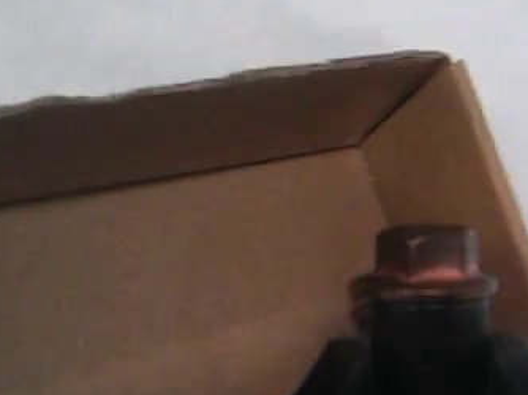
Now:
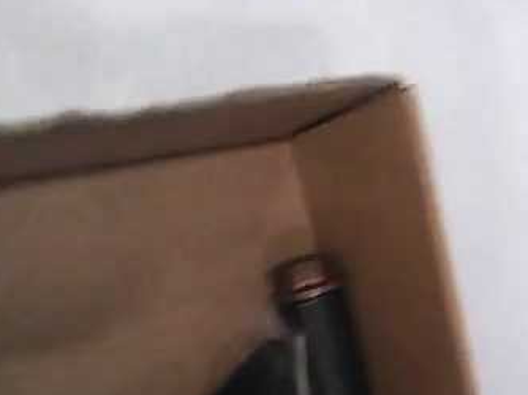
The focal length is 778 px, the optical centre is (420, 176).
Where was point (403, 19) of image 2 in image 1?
[482, 14]
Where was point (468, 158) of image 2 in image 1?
out of view
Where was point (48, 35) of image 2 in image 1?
[96, 60]
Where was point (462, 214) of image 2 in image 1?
out of view
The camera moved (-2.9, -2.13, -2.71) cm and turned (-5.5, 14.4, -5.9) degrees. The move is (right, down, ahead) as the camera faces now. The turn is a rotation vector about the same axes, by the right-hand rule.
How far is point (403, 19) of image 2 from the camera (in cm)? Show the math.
In image 1: (482, 14)
Lens distortion: small
With the camera's turn undone = (482, 14) rotated by (5.5, -14.4, 5.9) degrees = (305, -71)
Disparity in x = 305 - 403 = -98 px
Pixels from centre = 305 - 420 = -115 px
Depth = (focal length × move right - pixels from centre × move ahead) / disparity = (778 × (-2.9) - (-115) × (-2.71)) / (-98) = (-2256.2 - 311.65) / (-98) = -2567.85 / (-98) = 26.2 cm
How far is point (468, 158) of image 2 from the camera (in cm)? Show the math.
In image 1: out of view, so can't triangulate
Depth by eye ≈ 27.2 cm
